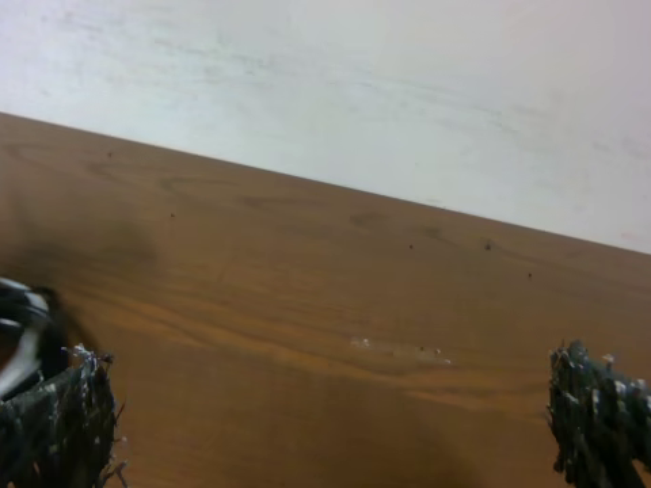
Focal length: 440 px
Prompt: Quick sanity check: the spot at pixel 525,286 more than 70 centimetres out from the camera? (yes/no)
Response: no

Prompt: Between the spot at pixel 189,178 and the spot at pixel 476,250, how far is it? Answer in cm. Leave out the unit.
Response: 37.9

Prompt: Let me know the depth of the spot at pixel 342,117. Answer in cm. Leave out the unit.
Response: 58.3

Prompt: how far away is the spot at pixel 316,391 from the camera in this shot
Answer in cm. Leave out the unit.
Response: 31.5

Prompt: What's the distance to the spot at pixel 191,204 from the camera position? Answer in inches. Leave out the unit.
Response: 20.6

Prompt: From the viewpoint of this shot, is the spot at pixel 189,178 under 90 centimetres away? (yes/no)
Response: yes

